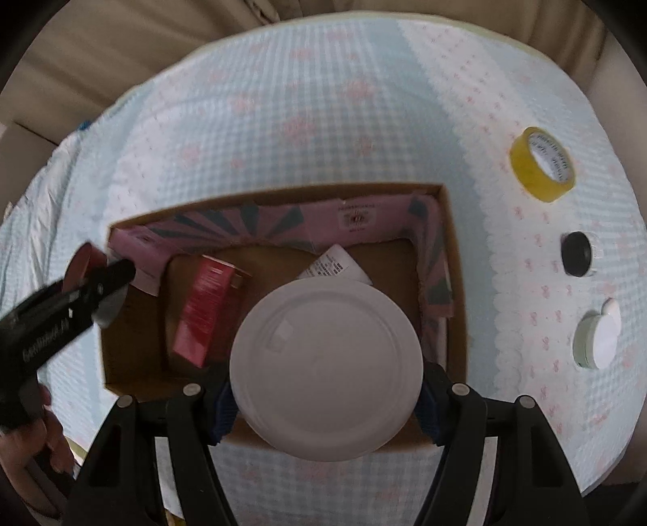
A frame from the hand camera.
whether the surface at (487, 448) is farther from the viewer than the cardboard box at (455, 283)
Answer: yes
From the viewpoint of this shot, is the surface at (456, 197) under 500 mm away?
Answer: yes
What distance separates the white-lidded jar at (326, 378) from the camera (mm)?
Answer: 78
Who is nearer to the camera, the surface at (153, 105) or the surface at (342, 267)?
Answer: surface at (342, 267)
